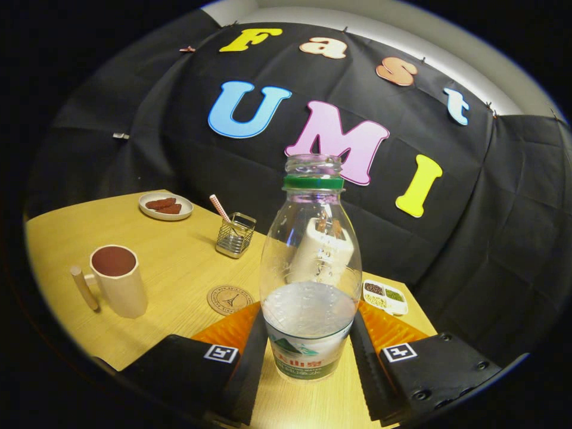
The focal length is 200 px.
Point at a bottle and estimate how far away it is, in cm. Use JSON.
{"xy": [312, 257], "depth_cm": 9.1}
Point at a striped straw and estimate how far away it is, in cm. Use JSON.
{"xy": [214, 200], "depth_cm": 38.3}
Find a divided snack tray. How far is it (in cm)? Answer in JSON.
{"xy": [384, 297], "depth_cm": 49.2}
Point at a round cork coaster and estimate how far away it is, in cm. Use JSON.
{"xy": [230, 298], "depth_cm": 29.4}
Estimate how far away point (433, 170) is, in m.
0.67
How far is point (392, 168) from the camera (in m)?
0.67
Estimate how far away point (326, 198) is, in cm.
9.5
